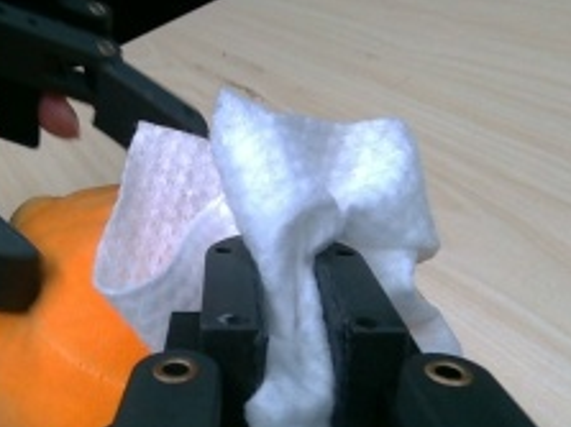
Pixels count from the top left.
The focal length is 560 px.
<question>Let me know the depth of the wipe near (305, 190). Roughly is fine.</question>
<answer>Seen from the camera, the wipe near (305, 190) lies at a depth of 10 cm.</answer>
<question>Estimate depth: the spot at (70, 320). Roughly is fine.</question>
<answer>The distance between the lens and the spot at (70, 320) is 11 cm.</answer>
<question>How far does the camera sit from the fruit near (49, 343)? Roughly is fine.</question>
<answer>The photo places the fruit near (49, 343) at a depth of 11 cm.</answer>
